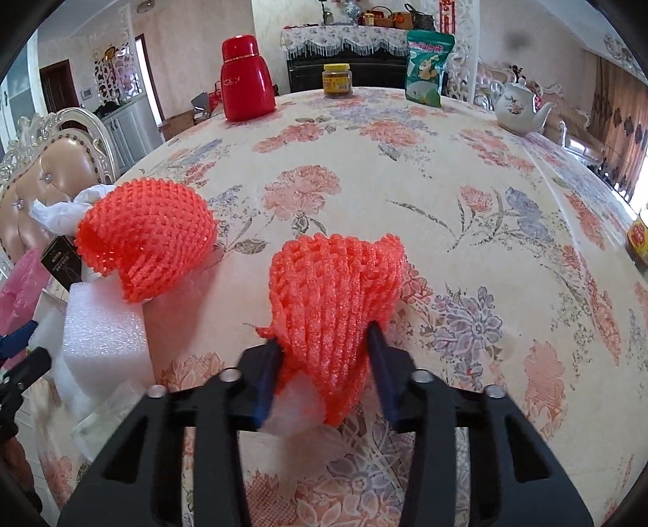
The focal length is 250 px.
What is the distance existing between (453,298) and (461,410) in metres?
0.12

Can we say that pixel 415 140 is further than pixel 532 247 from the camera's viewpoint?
Yes

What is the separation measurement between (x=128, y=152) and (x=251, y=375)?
354.2cm

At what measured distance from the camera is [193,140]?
47.3 centimetres

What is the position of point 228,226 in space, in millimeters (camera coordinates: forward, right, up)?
(241, -100, 43)

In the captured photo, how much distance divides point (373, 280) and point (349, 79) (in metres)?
0.72

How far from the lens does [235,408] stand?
65 mm

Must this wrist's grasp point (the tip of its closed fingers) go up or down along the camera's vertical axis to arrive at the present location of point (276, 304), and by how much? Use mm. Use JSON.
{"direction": "up", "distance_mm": 19}

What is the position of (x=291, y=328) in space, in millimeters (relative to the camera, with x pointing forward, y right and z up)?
(107, -15, -26)

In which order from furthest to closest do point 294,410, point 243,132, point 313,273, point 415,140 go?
point 243,132 > point 415,140 > point 313,273 > point 294,410

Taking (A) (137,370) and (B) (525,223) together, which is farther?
(B) (525,223)

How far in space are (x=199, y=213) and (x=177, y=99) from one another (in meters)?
4.27

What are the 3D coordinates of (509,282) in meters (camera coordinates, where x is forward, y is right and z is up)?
(0.172, 0.158, -0.012)

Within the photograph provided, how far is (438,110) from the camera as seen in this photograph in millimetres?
519

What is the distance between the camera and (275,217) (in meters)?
0.24

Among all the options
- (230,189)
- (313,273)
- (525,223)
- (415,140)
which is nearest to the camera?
(313,273)

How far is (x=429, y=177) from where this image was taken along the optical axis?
284mm

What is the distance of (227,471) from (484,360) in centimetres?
16.0

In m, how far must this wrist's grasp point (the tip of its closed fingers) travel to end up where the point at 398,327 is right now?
0.06

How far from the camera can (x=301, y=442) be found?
0.11 meters

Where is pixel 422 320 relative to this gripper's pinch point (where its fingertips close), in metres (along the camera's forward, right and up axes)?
(0.031, 0.065, 0.001)

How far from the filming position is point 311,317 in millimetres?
109

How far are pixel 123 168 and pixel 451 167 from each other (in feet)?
11.81

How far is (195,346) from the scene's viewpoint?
0.512 ft

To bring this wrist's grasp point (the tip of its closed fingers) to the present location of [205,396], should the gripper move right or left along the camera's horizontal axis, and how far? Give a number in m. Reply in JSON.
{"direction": "left", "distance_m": 0.039}

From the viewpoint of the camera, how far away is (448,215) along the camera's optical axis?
23.2 centimetres

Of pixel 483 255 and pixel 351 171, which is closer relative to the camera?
pixel 483 255
